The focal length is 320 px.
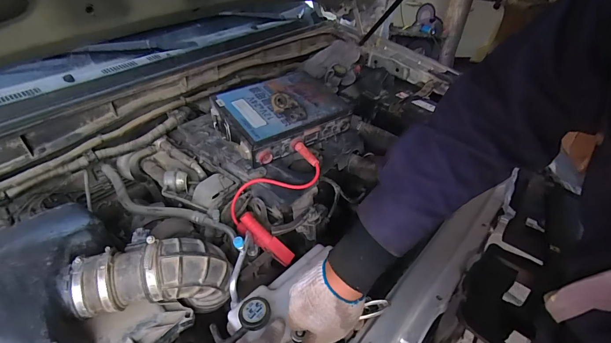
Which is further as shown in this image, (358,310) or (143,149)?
(143,149)

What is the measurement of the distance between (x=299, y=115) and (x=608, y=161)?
58.0cm

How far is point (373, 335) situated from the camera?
0.450 meters

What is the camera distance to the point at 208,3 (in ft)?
2.428

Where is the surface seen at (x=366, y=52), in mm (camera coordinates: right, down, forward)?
(239, -464, 1241)

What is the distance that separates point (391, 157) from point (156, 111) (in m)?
0.652

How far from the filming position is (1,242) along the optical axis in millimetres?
517

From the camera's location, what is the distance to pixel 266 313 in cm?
48.8

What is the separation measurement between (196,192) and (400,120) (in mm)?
645

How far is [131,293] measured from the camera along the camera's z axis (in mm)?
476

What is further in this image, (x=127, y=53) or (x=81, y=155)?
(x=127, y=53)

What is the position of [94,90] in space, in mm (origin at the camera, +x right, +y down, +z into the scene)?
(-470, -180, 713)

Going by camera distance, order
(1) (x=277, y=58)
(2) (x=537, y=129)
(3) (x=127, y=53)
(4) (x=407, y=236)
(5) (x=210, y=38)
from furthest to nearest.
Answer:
(1) (x=277, y=58), (5) (x=210, y=38), (3) (x=127, y=53), (4) (x=407, y=236), (2) (x=537, y=129)

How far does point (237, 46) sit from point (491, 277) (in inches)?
33.42

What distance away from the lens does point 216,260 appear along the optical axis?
0.529 m

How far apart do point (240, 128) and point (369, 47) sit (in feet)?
2.545

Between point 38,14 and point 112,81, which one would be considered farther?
point 112,81

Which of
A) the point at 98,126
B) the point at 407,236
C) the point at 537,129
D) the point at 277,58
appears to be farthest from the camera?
the point at 277,58

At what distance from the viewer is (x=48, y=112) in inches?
26.00

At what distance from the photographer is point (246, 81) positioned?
3.292 ft

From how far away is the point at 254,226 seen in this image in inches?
25.60

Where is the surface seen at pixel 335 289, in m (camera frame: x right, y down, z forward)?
(0.037, 0.143, 0.389)

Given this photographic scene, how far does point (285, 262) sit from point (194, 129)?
0.430m
